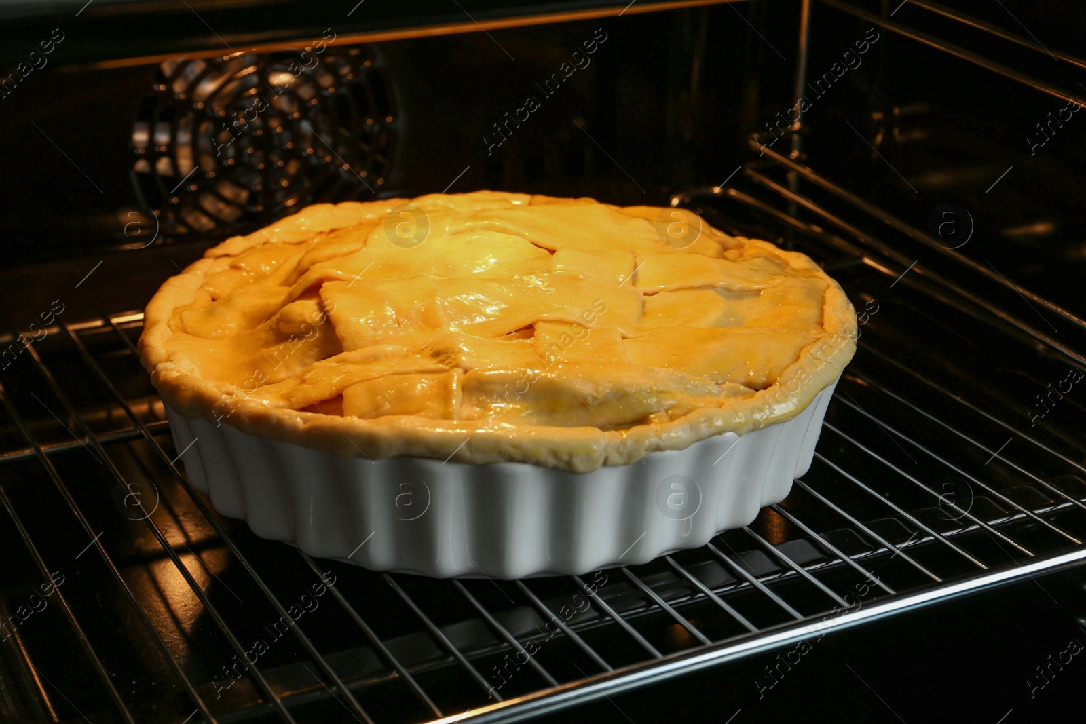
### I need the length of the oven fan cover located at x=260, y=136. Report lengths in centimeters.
Approximately 13.9 cm.

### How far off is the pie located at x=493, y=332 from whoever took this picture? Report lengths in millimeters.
It's roughly 682 mm from the lens.

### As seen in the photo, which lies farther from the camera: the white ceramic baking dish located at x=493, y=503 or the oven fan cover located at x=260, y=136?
The oven fan cover is further.

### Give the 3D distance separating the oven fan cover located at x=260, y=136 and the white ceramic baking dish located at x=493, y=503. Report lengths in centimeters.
Looks like 32.1 cm.

